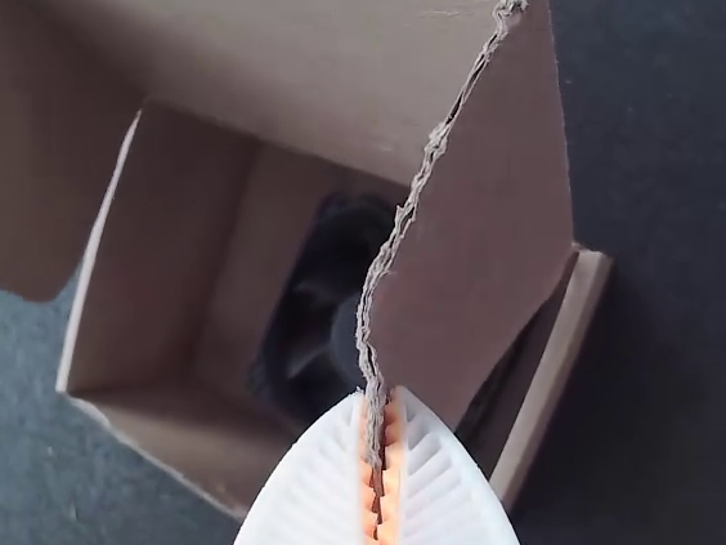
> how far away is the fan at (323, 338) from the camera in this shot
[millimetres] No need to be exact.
It's 296 mm away.
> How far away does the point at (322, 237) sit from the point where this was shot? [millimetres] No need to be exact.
That's 298 mm.
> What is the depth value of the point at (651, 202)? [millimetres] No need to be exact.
About 268 mm.
